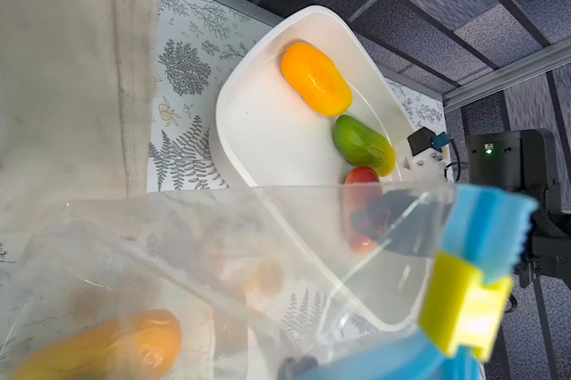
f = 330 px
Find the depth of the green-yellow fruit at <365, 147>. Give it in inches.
Roughly 18.9 inches from the viewpoint.
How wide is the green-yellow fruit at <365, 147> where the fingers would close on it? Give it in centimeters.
5.8 centimeters
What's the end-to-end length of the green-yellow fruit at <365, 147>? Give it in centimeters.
It comes to about 11.1 centimeters.
